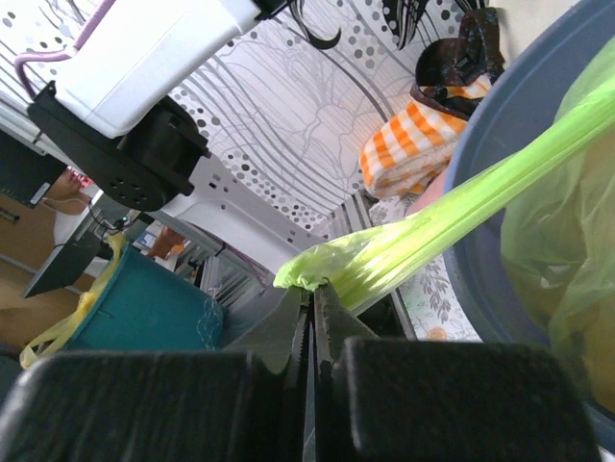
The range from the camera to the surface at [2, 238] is 277.1 cm.
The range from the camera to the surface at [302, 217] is 85.7 cm.
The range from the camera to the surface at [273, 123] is 71.4 cm.
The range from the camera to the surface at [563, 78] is 20.7 cm.
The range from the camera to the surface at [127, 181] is 33.4 cm.
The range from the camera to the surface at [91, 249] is 99.6 cm.
